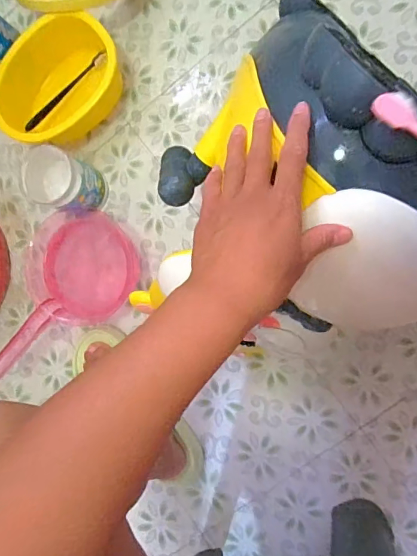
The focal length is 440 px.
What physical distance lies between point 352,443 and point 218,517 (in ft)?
0.789

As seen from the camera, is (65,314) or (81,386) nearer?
(81,386)

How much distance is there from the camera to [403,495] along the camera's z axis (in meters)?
0.651

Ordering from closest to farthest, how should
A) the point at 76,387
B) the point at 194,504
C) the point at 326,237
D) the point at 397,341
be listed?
the point at 76,387
the point at 326,237
the point at 397,341
the point at 194,504

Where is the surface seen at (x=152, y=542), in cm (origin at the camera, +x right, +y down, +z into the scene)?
(-9.1, 43.0, 72.7)

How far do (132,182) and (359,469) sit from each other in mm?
569

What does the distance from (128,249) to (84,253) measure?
6.9 centimetres

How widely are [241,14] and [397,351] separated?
0.574 m

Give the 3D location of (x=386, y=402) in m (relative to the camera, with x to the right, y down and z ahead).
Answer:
(0.261, 0.182, 0.646)

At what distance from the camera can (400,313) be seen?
0.641 metres

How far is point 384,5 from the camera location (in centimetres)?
64.4

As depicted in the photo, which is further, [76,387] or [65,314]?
[65,314]

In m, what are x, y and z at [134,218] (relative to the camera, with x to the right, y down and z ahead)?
(-0.119, -0.097, 0.715)

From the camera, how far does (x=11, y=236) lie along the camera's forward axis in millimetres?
758

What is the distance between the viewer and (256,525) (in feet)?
2.257

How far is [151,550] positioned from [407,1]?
3.099ft

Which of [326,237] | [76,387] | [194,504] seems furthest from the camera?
[194,504]

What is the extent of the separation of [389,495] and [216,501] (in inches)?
10.26

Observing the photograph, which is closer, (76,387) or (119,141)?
(76,387)

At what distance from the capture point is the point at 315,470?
26.38 inches

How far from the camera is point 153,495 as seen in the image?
72.4cm

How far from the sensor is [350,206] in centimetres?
32.4

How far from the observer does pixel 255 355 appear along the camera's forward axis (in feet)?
2.234
